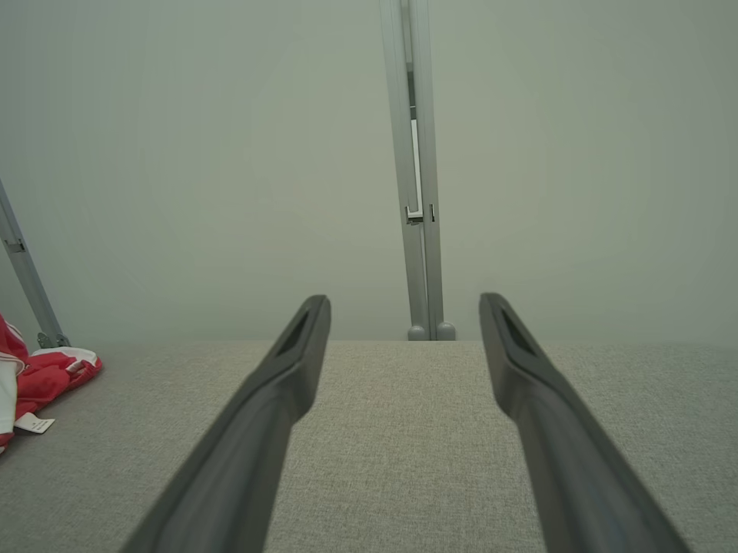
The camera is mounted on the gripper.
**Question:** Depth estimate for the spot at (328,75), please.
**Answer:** Maybe 64.3 cm.

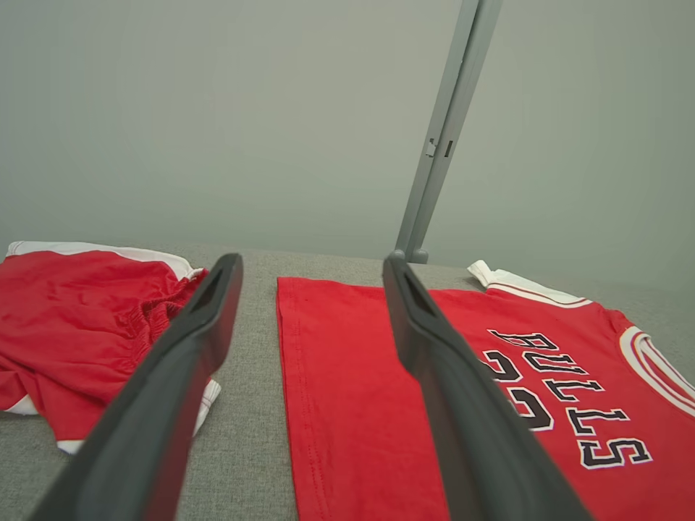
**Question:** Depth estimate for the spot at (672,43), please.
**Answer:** Maybe 68.6 cm.

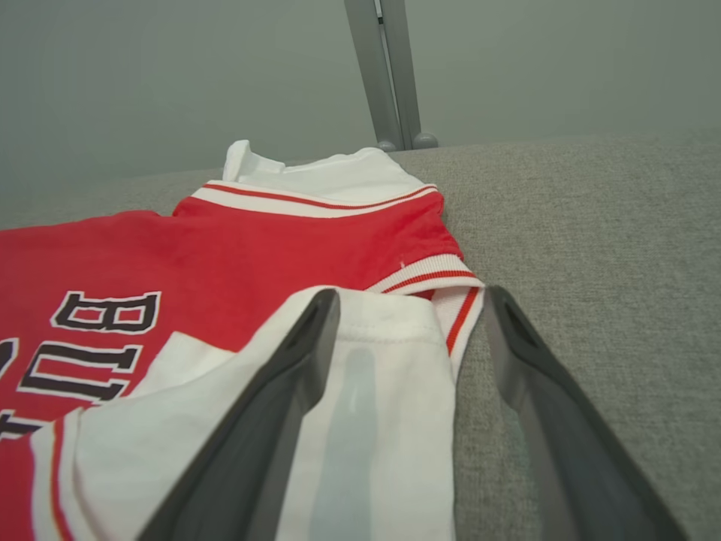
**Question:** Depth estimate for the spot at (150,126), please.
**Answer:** Maybe 59.5 cm.

